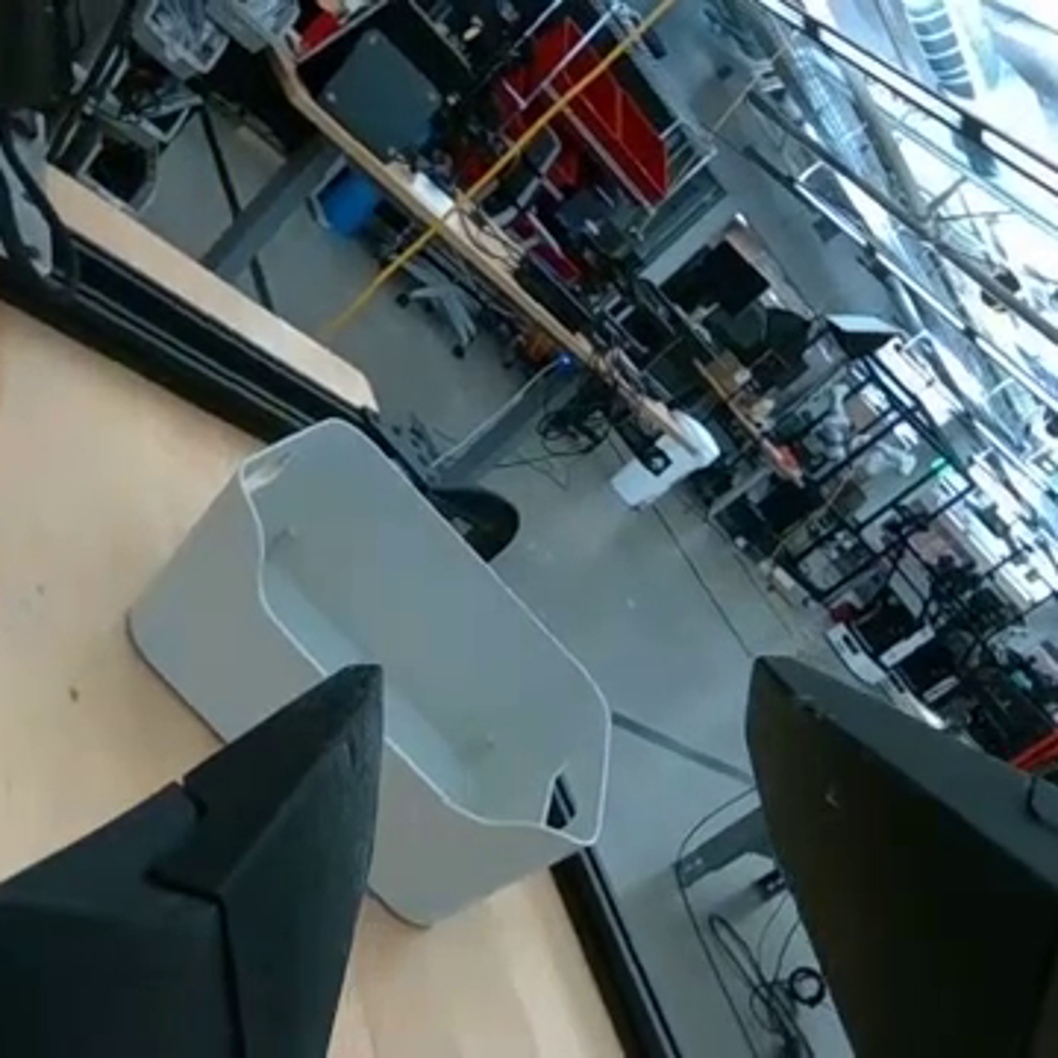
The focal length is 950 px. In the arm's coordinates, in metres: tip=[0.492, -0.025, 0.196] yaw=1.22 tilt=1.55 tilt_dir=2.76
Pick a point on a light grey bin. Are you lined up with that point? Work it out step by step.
Light grey bin: at (321, 577)
Going straight down, the gripper lands: below the picture
Error right in the picture ≈ 0.036 m
Error up in the picture ≈ 0.334 m
Picture right, in the arm's axes = (cos(yaw), sin(yaw)) = (cos(1.22), sin(1.22)) = (0.344, 0.939)
Picture up, in the arm's axes = (-sin(yaw), cos(yaw)) = (-0.939, 0.344)
Move = error right × picture right + error up × picture up = 0.036 × (0.344, 0.939) + 0.334 × (-0.939, 0.344) = (-0.301, 0.149) m
New position = tip + move = (0.492, -0.025) + (-0.301, 0.149) = (0.191, 0.124) m
Distance to move = √((-0.301)² + 0.149²) = 0.336 m
Lined up (within 0.02 m)? 0.336 ≥ 0.02, so no
